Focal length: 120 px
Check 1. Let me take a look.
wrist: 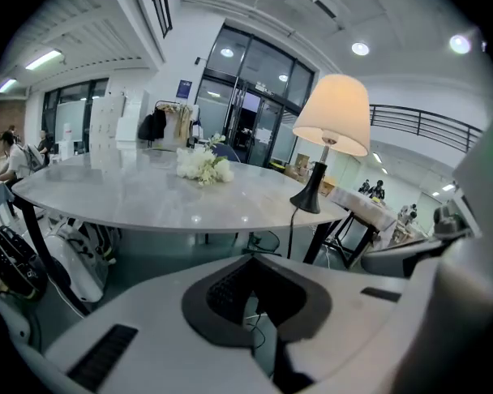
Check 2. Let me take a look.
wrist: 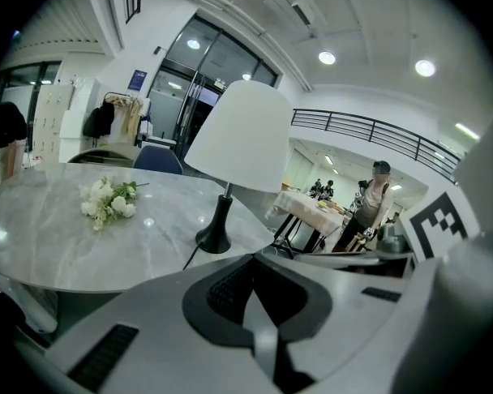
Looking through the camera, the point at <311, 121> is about 149 inches away.
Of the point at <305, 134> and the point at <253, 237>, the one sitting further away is the point at <305, 134>.
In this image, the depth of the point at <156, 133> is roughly 96 inches.
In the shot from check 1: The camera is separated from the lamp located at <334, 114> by 8 inches.
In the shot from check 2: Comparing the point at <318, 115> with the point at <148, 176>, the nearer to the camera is the point at <148, 176>.
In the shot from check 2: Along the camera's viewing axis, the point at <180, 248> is 10 inches out.
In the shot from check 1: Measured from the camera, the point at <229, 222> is 8 inches away.
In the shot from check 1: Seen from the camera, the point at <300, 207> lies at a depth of 12 inches.
